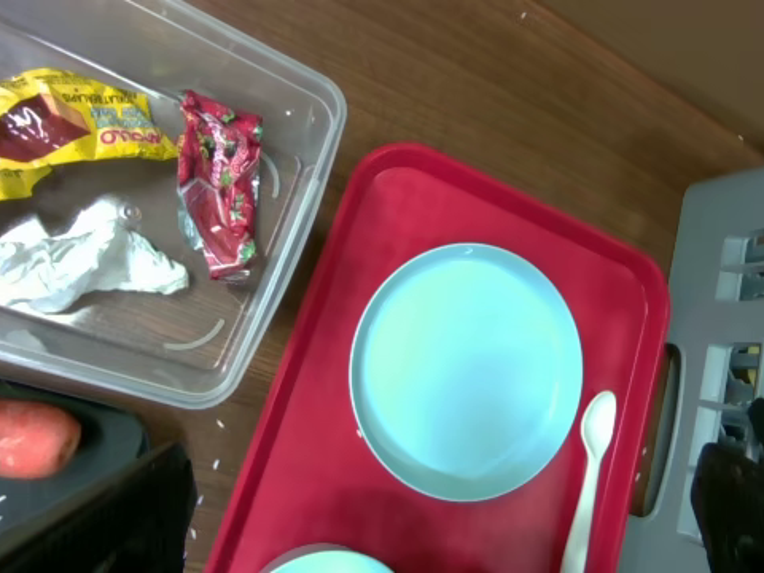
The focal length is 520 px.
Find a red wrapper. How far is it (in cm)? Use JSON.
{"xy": [218, 142], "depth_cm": 32.7}
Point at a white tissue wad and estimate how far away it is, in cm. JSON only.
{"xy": [99, 257], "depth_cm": 29.1}
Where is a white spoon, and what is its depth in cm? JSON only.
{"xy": [600, 413], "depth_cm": 42.2}
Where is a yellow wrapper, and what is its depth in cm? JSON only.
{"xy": [38, 120], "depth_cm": 26.8}
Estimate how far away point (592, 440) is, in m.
0.418
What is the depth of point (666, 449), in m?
0.424
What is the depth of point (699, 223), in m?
0.473
